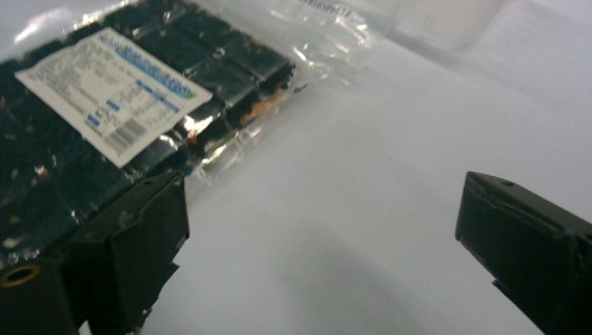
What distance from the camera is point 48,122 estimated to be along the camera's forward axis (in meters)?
0.156

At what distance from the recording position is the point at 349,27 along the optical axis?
23.9cm

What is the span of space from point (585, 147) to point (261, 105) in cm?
20.3

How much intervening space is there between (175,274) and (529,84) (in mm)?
258

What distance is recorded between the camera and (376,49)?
0.227 meters

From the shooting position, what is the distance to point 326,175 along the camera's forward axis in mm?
169

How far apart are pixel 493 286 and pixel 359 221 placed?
6.9cm

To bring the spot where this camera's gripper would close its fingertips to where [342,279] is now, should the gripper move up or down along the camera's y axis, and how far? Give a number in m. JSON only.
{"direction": "down", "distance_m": 0.046}

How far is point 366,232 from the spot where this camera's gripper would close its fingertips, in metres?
0.056

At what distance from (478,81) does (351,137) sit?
4.28 inches

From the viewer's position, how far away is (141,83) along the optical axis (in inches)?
6.79

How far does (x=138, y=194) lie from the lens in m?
0.075

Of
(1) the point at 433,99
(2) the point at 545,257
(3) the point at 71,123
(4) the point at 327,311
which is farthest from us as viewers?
(1) the point at 433,99

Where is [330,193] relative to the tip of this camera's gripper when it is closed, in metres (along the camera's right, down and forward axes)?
(0.010, 0.008, 0.051)

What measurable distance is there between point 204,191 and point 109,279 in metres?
0.103

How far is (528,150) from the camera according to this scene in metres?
0.185

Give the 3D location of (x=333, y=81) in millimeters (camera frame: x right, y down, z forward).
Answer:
(26, -58, 207)

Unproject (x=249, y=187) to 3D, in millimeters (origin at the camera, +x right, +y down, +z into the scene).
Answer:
(-25, 11, 163)

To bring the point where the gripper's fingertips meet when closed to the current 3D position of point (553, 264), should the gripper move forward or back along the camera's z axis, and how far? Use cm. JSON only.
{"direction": "back", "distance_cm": 5.1}

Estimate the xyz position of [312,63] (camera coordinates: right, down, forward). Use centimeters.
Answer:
(1.2, -7.3, 21.5)

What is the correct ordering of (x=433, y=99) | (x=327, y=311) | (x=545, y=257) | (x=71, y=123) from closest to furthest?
1. (x=545, y=257)
2. (x=327, y=311)
3. (x=71, y=123)
4. (x=433, y=99)

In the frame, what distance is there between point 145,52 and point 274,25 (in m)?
0.098

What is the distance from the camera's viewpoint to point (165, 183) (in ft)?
0.269

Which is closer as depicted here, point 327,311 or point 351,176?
point 327,311

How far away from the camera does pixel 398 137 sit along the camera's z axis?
0.185 m

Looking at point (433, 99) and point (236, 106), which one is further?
point (433, 99)

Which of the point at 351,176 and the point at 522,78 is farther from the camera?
the point at 522,78
